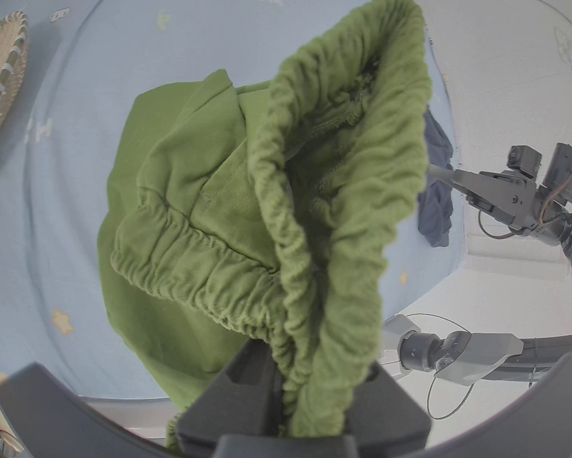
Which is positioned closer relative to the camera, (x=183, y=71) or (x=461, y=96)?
(x=183, y=71)

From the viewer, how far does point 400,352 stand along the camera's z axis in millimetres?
337

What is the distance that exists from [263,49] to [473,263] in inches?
36.14

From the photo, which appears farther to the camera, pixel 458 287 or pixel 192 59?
pixel 458 287

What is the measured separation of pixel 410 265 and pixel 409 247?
0.151 feet

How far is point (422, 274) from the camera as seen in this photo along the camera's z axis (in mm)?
438

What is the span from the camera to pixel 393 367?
1.089 ft

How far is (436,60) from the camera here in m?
0.461

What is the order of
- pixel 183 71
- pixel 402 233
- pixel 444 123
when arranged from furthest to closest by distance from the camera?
pixel 444 123, pixel 402 233, pixel 183 71

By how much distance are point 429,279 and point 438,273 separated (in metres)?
0.062

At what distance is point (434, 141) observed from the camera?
1.256 feet

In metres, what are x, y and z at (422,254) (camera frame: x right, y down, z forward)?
(0.351, 0.072, 0.429)

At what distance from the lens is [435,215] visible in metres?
0.383

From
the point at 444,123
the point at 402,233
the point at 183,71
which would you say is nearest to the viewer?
the point at 183,71

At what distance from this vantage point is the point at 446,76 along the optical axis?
0.478m

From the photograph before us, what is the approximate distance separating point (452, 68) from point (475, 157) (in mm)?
401

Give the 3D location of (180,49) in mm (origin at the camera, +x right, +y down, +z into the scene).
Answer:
(-154, -242, 183)

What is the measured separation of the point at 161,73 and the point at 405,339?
2.093ft

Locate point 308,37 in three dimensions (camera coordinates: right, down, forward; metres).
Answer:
(0.034, -0.352, 0.254)

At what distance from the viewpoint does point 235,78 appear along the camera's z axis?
0.221 m

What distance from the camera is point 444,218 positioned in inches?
15.29

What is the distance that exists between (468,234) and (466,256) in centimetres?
8.5

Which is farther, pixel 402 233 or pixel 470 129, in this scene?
pixel 470 129
